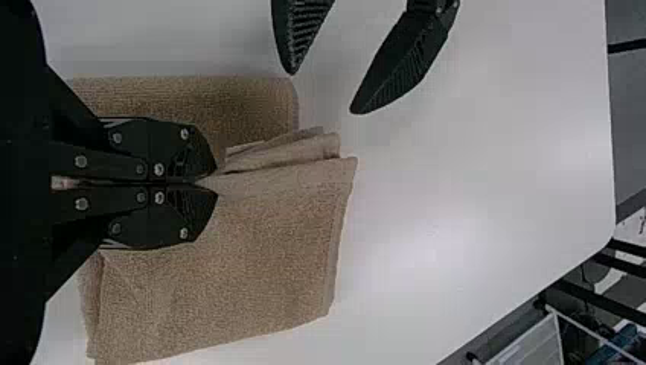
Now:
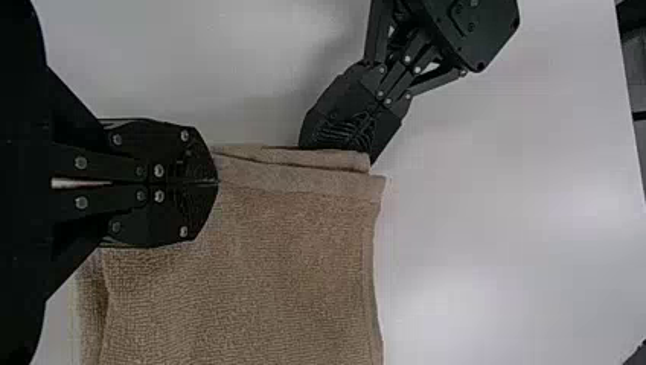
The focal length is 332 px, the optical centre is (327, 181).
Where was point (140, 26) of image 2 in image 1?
out of view
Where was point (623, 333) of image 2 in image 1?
[570, 249]
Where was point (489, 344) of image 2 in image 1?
[433, 255]
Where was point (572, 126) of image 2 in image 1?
[533, 47]
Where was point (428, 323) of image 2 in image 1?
[372, 234]
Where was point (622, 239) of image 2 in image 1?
[579, 163]
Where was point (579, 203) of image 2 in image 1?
[536, 126]
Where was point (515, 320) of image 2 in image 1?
[461, 234]
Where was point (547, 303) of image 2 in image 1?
[495, 220]
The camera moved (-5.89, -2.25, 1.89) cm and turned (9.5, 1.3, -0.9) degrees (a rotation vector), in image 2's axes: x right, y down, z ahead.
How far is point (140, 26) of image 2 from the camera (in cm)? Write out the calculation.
In image 1: out of view, so can't triangulate
Depth by eye ≈ 21.6 cm
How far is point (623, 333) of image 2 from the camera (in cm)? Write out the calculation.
In image 1: (570, 249)
Lens distortion: small
With the camera's turn undone = (570, 249) rotated by (-9.5, -1.3, 0.9) degrees = (569, 311)
Shift in x = 569 - 623 = -54 px
Pixels from centre = 569 - 327 = 242 px
Depth = (focal length * move right - pixels from centre * move ahead) / shift = (332 * (-5.89) - 242 * 1.89) / (-54) = (-1955.48 - 457.38) / (-54) = -2412.86 / (-54) = 44.7 cm
